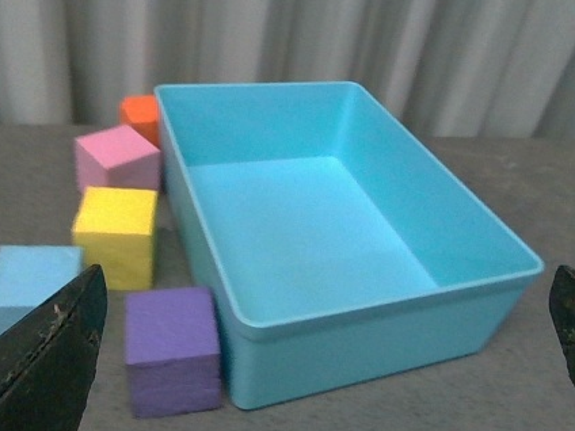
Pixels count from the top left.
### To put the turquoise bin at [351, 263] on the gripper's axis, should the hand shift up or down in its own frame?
Down.

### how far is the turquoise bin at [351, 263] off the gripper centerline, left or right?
66 mm right.

